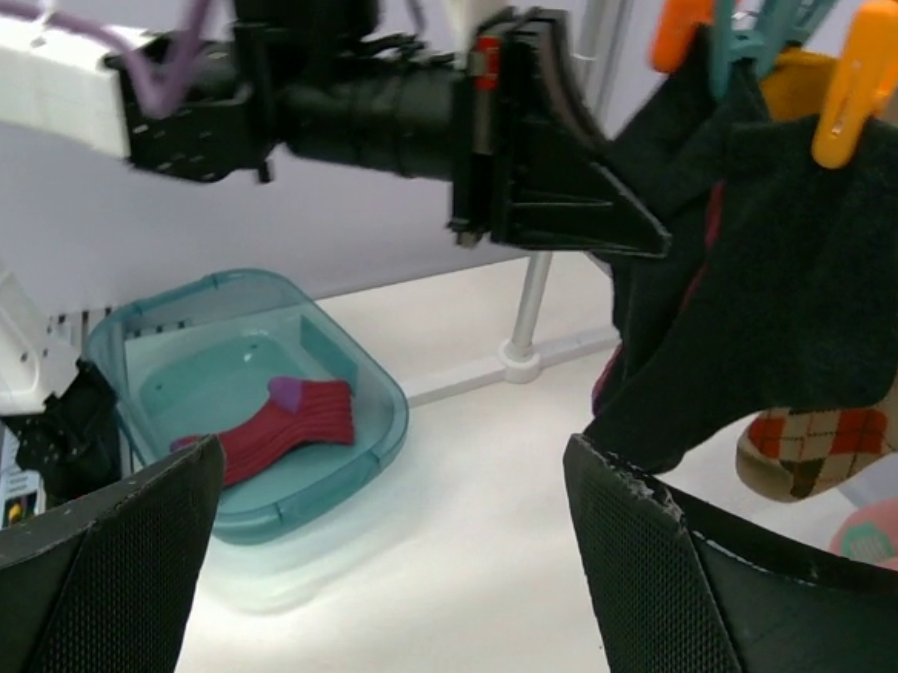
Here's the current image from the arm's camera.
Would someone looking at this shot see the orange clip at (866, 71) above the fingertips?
Yes.
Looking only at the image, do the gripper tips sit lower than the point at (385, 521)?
No.
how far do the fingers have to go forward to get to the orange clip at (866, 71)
5.4 in.
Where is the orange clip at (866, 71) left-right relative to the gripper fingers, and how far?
Right by 6.6 in.
